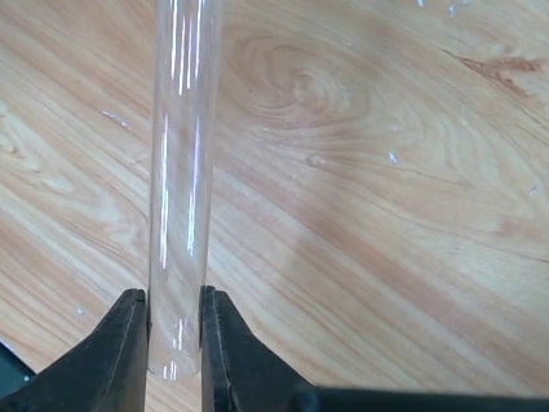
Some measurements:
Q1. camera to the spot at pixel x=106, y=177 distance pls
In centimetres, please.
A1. 22.9 centimetres.

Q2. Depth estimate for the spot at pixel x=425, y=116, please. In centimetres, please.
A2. 20.6 centimetres.

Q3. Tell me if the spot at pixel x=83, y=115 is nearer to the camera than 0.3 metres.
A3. Yes.

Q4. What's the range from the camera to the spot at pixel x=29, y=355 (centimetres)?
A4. 23.5 centimetres.

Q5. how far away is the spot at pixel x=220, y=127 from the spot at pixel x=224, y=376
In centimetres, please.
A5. 14.5 centimetres.

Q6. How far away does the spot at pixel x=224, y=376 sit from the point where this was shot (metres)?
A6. 0.087 metres.

